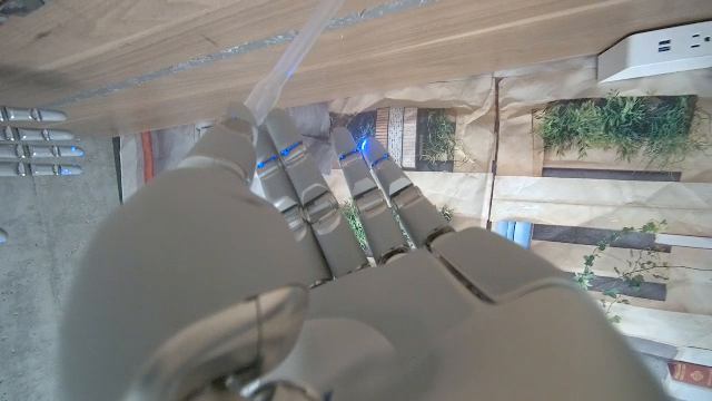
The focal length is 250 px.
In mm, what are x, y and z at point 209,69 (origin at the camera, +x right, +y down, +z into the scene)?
(-219, -195, 387)

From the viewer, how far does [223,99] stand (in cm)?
52.2

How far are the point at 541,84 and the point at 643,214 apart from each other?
268mm

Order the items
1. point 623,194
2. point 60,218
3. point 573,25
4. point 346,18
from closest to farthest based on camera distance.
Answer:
point 346,18
point 573,25
point 623,194
point 60,218

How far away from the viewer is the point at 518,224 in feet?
1.542

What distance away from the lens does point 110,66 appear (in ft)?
1.183

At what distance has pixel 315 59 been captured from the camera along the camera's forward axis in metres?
0.380

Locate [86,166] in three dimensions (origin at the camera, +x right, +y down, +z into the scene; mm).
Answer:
(-818, -112, 772)

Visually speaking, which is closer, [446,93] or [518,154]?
[518,154]

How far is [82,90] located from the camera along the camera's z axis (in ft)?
1.438

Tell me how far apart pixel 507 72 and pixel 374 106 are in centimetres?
25.9

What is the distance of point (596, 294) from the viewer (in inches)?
17.67

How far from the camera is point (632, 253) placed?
17.15 inches

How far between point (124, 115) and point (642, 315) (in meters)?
1.117

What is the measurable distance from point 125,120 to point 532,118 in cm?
92.5

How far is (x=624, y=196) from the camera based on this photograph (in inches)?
16.98

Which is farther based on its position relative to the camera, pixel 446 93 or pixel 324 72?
pixel 446 93

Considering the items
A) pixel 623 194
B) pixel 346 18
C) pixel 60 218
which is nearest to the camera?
pixel 346 18

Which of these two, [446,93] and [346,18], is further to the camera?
[446,93]

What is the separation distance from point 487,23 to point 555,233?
1.174 ft

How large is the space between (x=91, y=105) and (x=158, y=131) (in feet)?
0.826

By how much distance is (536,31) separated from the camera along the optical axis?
0.343 meters

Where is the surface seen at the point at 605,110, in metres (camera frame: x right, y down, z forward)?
(0.434, -0.148, 0.423)
